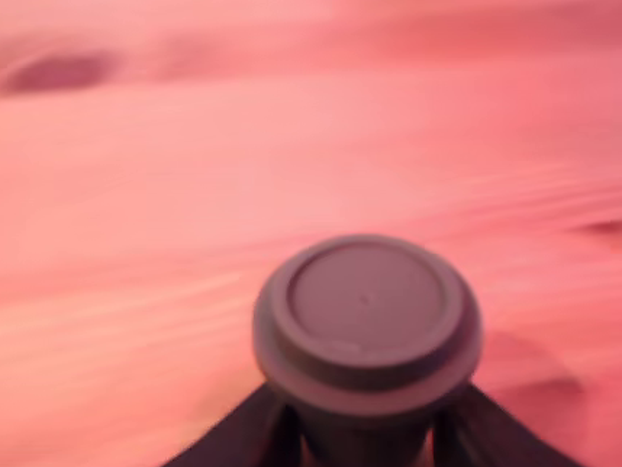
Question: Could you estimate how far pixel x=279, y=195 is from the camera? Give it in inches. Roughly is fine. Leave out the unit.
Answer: 8

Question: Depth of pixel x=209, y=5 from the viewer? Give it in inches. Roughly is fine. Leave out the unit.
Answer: 12

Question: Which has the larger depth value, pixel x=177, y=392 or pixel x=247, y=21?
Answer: pixel x=247, y=21

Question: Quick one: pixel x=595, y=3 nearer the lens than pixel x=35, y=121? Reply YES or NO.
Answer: NO

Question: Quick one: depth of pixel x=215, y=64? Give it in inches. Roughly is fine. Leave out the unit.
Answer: 10

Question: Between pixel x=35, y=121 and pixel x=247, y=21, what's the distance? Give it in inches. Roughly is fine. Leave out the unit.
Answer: 4

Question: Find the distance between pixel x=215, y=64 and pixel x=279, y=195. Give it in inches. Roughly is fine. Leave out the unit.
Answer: 3

